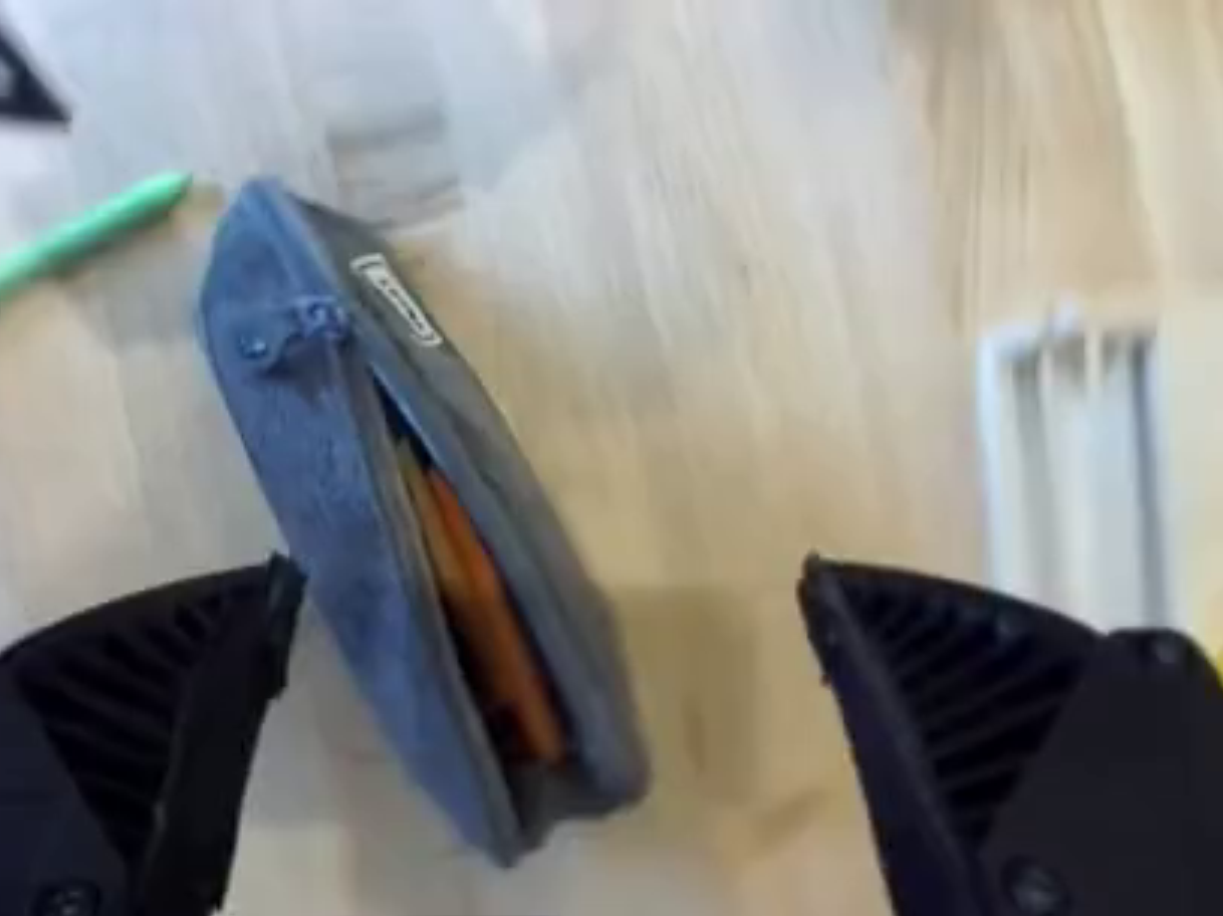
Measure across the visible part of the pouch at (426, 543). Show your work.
True size ≈ 23.7 cm
Edges: (232, 194), (579, 818)
Size in pixels = √((579 − 232)² + (818 − 194)²) = 714 px
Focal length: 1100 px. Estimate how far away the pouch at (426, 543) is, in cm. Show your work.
Distance = focal length × true size ÷ size in pixels = 1100 × 23.7 ÷ 714 = 36.5 cm
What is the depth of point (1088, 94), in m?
0.46
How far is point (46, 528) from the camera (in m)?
0.40
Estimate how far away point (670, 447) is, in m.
0.43
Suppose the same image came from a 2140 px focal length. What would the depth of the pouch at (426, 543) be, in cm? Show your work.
Distance = focal length × true size ÷ size in pixels = 2140 × 23.7 ÷ 714 = 71.0 cm
